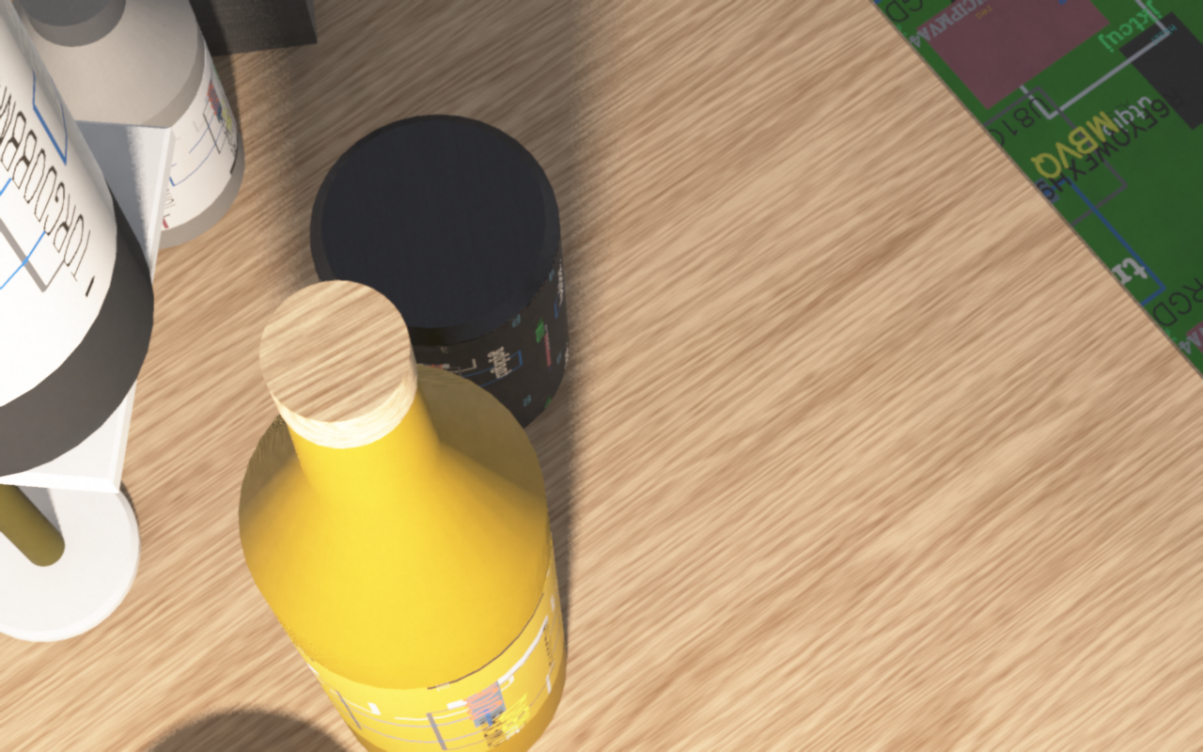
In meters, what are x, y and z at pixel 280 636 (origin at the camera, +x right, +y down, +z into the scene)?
(-0.104, 0.085, 0.741)

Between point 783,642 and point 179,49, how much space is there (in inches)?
10.56

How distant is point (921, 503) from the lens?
753 mm

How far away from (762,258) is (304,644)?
0.893ft

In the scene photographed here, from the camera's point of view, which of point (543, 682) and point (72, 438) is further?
point (543, 682)

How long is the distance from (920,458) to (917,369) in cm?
3.1

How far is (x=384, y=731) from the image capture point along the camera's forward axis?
65.0 centimetres

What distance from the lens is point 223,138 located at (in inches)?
29.85

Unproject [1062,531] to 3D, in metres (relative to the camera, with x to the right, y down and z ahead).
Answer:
(0.152, 0.051, 0.750)

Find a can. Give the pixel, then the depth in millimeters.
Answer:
(454,250), 666 millimeters

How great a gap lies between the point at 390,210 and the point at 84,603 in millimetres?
175

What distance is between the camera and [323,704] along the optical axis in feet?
2.408

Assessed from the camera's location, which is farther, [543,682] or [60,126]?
[543,682]

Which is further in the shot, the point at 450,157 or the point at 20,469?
the point at 450,157

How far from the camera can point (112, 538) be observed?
745 millimetres

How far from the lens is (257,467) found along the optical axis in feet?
1.813

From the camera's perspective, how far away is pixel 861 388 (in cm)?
76.7

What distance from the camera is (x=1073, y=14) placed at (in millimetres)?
1661
